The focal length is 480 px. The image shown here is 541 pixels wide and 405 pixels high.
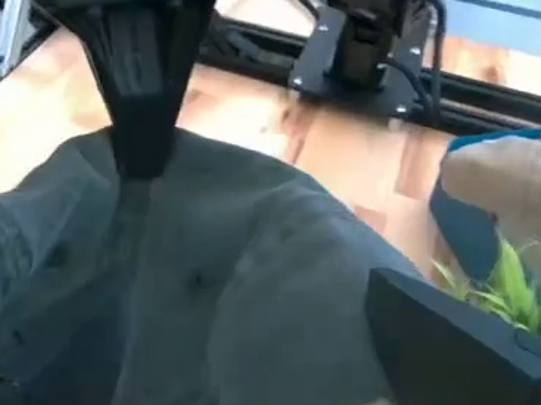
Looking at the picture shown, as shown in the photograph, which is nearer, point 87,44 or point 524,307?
point 87,44

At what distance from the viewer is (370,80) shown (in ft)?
1.67

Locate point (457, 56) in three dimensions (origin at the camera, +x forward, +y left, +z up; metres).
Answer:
(0.597, -0.218, 0.172)

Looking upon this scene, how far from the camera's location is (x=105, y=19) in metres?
0.15

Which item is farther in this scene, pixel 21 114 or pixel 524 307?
pixel 21 114

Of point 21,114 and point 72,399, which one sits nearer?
point 72,399

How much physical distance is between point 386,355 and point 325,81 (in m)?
0.44

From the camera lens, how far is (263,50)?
21.63 inches

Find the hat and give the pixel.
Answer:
(154, 292)

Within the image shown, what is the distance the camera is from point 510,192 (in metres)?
0.33

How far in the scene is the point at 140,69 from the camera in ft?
0.53

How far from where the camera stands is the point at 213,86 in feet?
1.72

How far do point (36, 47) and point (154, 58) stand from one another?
1.530ft

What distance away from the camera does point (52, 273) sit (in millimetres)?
142

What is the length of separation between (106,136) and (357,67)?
0.37 m

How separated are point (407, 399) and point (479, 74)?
55.8cm

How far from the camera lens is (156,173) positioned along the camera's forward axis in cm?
17.9

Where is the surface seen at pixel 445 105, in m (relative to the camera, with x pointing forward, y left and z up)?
(0.524, -0.180, 0.101)
